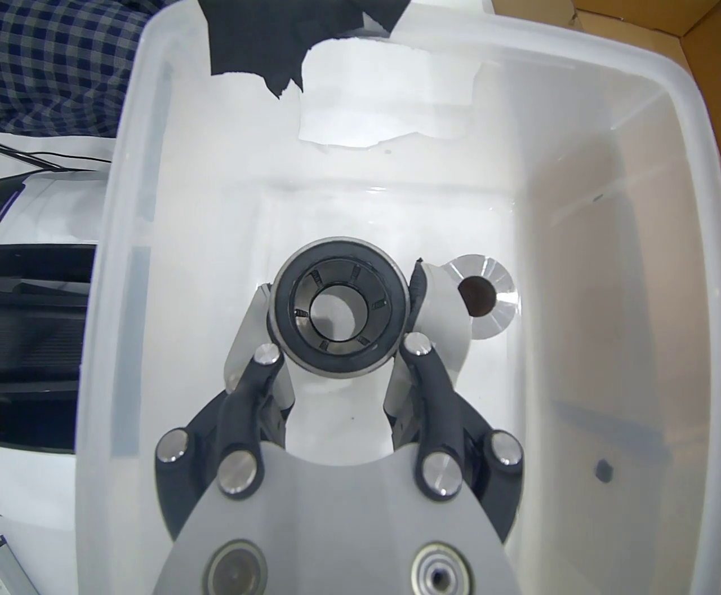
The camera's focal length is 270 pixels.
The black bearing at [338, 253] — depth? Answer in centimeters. 10.6 cm.
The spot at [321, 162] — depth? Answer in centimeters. 15.2 cm.
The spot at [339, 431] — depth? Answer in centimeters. 15.5 cm.
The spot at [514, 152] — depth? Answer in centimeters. 13.7 cm.
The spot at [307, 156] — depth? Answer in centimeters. 14.8 cm.
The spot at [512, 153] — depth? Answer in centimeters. 13.8 cm.
